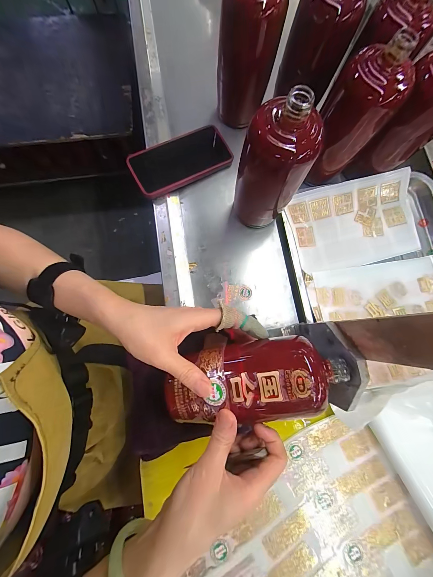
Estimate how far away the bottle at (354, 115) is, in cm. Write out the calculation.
Edges: (416, 45), (305, 178)
Physical size ≈ 24.1 cm
Size in pixels = √((416 − 305)² + (178 − 45)²) = 173 px
Focal length ≈ 230 px
Distance from the camera = focal length × physical size / size in pixels = 230 × 24.1 / 173 = 32.0 cm
